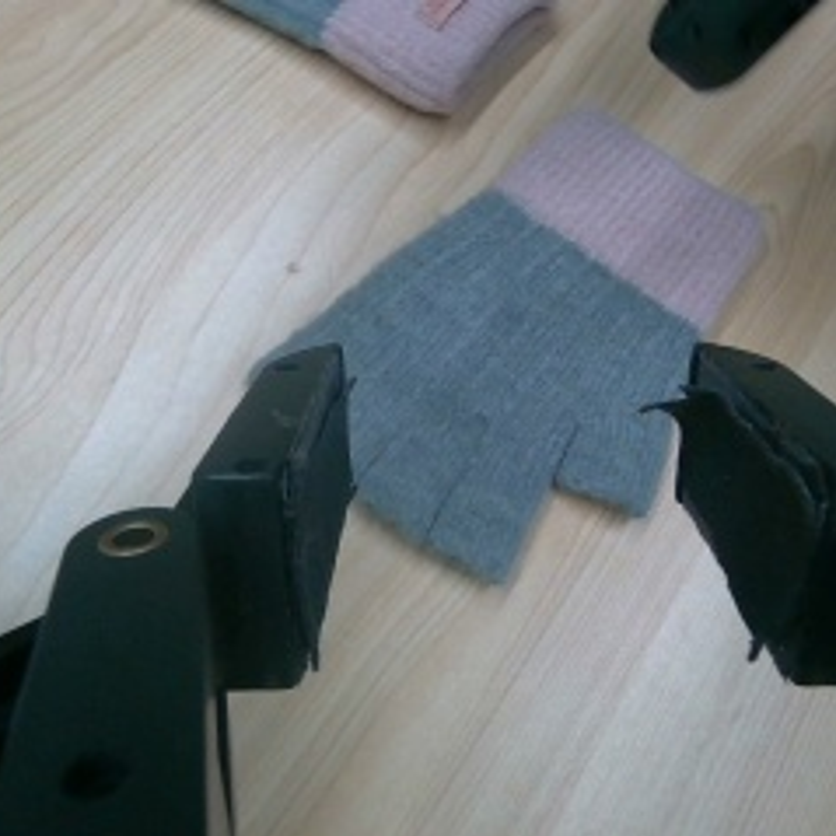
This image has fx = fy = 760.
In the camera image, which one lacks the other on its right side: the pink ribbed cuff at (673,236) or the glove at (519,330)? The pink ribbed cuff.
Suppose I rotate this shot 90° counterclockwise to make it portrait. Will the pink ribbed cuff sit higher or lower in the frame than the glove? Higher.
